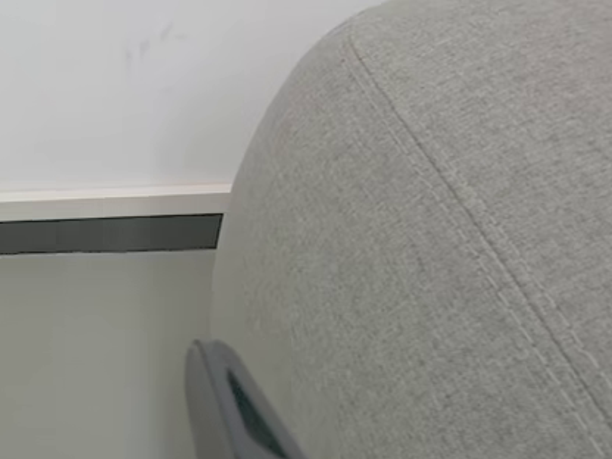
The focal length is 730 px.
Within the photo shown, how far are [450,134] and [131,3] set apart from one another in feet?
1.241

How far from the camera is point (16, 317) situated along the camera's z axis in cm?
61.0

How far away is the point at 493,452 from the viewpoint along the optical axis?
190 mm

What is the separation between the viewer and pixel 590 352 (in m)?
0.192

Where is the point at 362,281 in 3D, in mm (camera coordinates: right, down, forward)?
(17, 17, 251)

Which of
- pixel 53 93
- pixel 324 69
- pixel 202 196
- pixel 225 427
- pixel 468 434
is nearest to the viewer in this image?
pixel 225 427

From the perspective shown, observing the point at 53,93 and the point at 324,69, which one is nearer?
the point at 324,69

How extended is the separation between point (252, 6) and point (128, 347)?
0.957 ft

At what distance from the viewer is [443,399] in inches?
8.12

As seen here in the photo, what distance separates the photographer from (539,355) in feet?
0.647

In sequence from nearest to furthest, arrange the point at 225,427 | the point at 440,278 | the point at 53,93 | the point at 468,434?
the point at 225,427 < the point at 468,434 < the point at 440,278 < the point at 53,93

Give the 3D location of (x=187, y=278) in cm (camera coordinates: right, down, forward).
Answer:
(-10.9, 4.5, 68.8)

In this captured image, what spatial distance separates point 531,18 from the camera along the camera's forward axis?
30.7 centimetres

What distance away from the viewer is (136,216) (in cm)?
66.4

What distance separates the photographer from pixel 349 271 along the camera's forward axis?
0.260 m

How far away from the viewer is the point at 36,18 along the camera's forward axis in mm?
549

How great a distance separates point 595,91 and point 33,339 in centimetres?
47.6

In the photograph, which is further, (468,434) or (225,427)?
(468,434)

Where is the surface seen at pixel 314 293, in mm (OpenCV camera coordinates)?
(2, 23, 273)

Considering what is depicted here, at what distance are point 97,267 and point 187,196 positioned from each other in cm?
11.0

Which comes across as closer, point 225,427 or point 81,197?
point 225,427

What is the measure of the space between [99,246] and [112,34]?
20.7 cm

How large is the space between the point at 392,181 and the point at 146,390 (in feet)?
1.216
